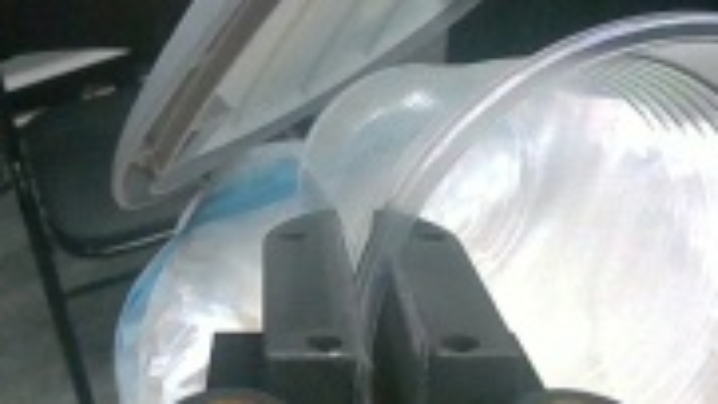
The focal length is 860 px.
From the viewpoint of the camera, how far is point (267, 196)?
0.26 meters

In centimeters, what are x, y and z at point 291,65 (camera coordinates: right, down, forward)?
(-2.0, -3.9, 25.1)

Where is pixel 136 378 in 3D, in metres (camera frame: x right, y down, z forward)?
(-0.066, 0.052, 0.247)

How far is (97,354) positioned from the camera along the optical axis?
139.0cm

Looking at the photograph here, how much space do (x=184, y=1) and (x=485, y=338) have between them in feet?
2.85

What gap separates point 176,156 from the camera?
0.20 m

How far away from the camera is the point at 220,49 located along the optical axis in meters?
0.16

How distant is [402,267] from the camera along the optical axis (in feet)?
0.32

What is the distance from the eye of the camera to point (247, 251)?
0.24 metres

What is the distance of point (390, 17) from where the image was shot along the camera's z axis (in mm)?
290

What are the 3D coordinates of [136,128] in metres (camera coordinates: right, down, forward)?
(-0.047, -0.015, 0.180)

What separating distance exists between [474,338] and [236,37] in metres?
0.09

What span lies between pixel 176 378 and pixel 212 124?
6.5cm

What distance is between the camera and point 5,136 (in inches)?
37.74

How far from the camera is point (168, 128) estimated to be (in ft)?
0.62

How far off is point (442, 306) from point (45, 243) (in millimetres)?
1042

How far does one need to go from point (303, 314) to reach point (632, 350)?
0.13m

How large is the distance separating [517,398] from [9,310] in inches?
63.68
